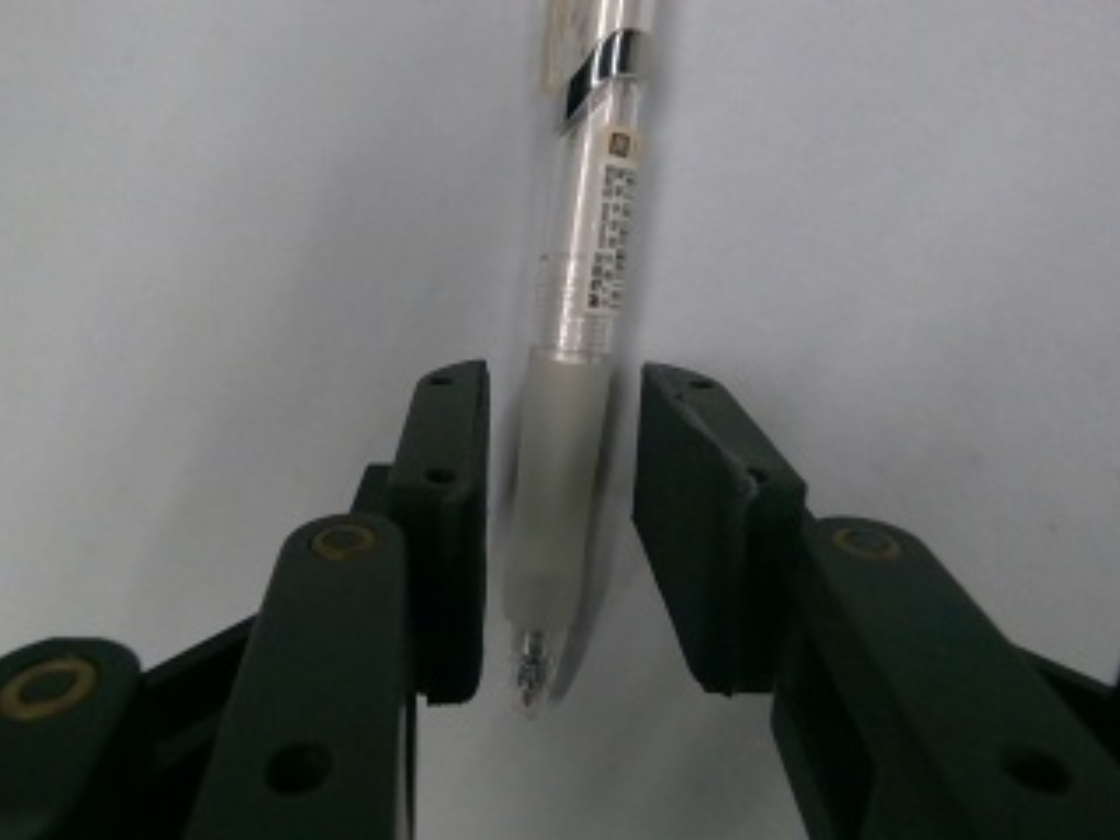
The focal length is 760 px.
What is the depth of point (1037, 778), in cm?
5.2
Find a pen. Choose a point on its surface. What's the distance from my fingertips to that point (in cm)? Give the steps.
Where the fingertips would meet: at (582, 434), depth ≈ 11.2 cm
Pen: at (561, 432), depth ≈ 10.5 cm
Forward = object depth - fingertip depth = 10.5 - 11.2 = -0.7 cm
Right of the fingertips ≈ -0.3 cm
Down from the fingertips ≈ 0.0 cm
Total distance = sqrt(forward^2 + right^2 + down^2) = sqrt((-0.7)^2 + (-0.3)^2 + 0.0^2) = 0.8 cm
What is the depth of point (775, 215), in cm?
10.7
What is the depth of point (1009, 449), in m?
0.10
